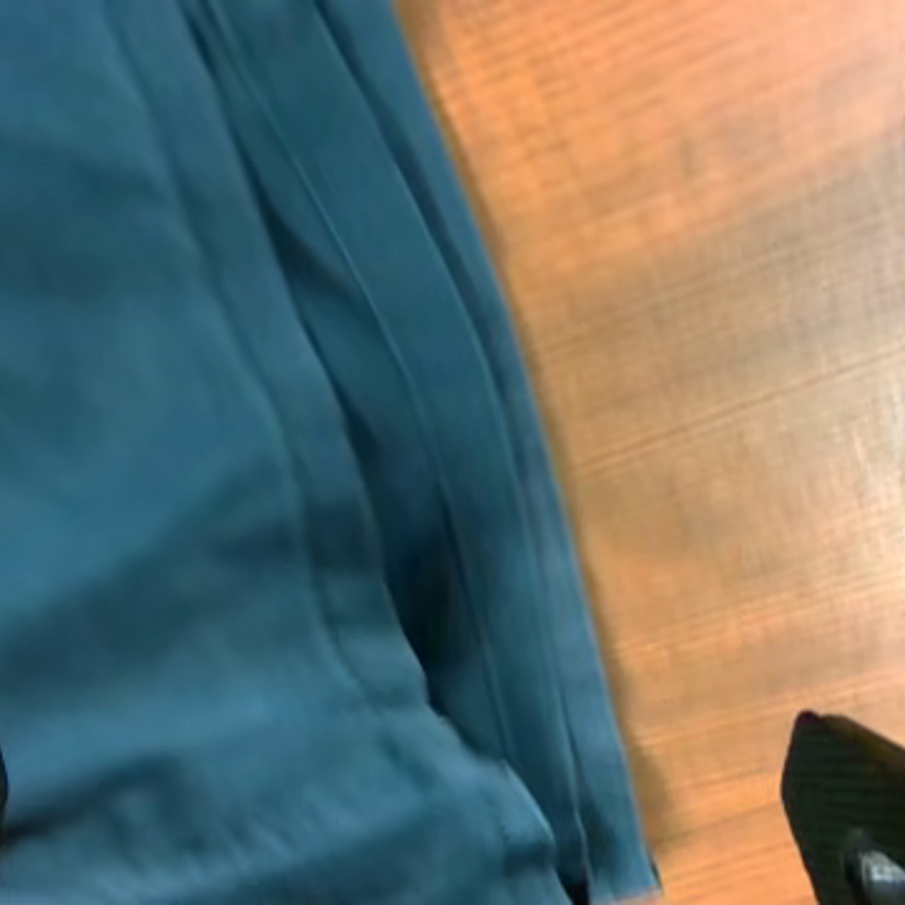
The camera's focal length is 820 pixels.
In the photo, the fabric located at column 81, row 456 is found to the left of the gripper.
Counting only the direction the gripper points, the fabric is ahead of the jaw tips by seven centimetres.
